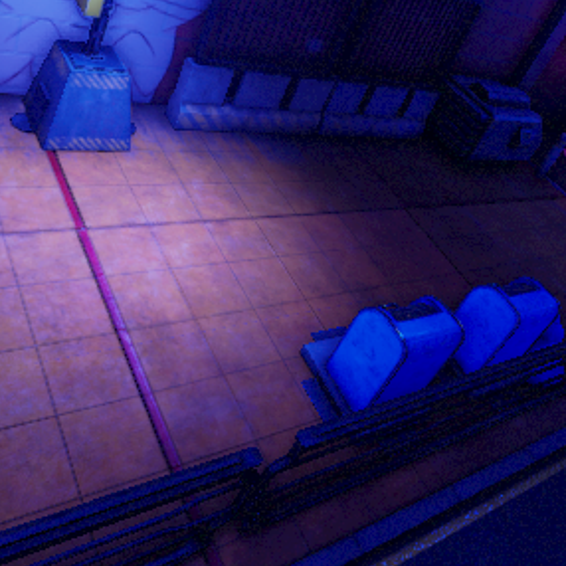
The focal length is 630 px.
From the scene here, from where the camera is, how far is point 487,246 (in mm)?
9856

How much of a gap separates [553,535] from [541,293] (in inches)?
95.5

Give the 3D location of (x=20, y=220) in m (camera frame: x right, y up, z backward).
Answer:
(-2.66, 0.69, -6.70)

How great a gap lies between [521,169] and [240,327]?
27.8ft

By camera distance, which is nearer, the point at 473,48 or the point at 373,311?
the point at 373,311

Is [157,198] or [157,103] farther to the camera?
[157,103]

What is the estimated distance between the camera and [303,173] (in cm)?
938

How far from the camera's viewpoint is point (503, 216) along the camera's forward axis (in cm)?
1080

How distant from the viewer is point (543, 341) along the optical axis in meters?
7.81

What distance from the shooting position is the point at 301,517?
558cm

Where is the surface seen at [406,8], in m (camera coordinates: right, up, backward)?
(2.10, 4.65, -9.98)

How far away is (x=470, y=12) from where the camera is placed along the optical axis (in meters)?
10.7

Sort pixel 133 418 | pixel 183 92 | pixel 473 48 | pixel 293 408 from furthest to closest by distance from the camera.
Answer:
pixel 473 48 > pixel 183 92 > pixel 293 408 > pixel 133 418

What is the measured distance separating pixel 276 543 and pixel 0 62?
6.27 m

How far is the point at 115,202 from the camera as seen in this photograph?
7411 mm

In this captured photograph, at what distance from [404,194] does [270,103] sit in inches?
103

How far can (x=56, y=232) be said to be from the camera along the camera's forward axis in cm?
677

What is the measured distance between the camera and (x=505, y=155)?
11.8m

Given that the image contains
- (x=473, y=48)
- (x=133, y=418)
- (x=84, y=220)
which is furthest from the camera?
(x=473, y=48)

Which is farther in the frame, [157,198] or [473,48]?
[473,48]

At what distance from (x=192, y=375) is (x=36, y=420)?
137 cm

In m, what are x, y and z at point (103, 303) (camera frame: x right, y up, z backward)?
(-1.69, -0.14, -6.36)

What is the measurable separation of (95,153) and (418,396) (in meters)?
5.04
